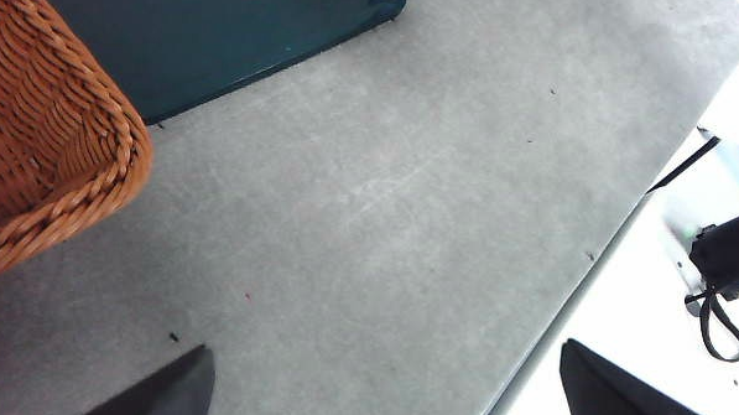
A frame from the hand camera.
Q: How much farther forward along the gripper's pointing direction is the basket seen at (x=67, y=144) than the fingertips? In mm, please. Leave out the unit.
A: 155
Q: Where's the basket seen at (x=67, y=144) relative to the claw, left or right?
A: left
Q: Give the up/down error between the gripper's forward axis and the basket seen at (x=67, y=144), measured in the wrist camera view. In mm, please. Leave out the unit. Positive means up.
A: 13
